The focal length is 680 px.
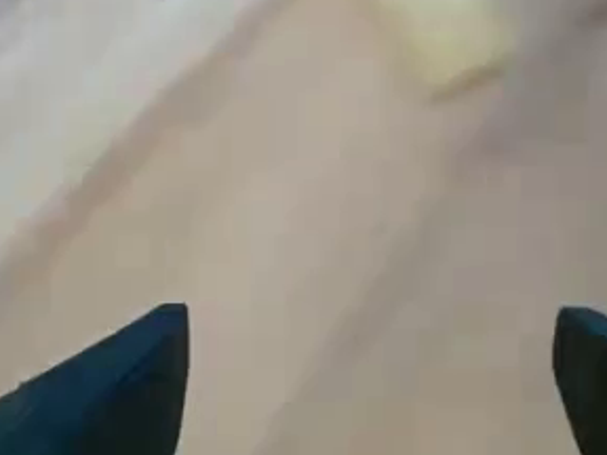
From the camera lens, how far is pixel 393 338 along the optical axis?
212mm

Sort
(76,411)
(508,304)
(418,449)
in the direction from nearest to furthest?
(76,411) < (418,449) < (508,304)

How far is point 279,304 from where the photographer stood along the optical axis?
218mm

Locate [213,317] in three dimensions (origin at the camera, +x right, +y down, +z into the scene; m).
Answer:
(-0.029, 0.028, 0.216)

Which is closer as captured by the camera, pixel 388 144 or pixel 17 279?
pixel 17 279

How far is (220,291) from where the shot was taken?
0.725 feet

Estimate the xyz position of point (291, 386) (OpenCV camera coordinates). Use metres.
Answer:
(-0.004, 0.047, 0.204)

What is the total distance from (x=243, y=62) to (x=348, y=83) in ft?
0.146

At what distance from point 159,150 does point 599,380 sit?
20.0 cm

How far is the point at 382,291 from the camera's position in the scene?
22.0cm

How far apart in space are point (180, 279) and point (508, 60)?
0.522 ft

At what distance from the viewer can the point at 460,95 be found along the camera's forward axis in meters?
0.266

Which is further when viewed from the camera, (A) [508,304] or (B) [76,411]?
(A) [508,304]

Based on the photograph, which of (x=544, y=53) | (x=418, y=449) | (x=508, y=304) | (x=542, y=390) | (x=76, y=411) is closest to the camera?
(x=76, y=411)

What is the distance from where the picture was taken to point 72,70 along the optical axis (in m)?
0.278

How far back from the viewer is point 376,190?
24.3 centimetres

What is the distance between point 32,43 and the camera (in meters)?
0.287

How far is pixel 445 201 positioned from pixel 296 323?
2.74 inches

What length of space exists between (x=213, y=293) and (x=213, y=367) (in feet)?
0.082

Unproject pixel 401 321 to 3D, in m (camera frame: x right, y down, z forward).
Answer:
(0.030, 0.029, 0.215)

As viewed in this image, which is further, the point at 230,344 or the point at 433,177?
the point at 433,177

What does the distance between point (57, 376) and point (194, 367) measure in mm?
134

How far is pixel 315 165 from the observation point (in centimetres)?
24.9
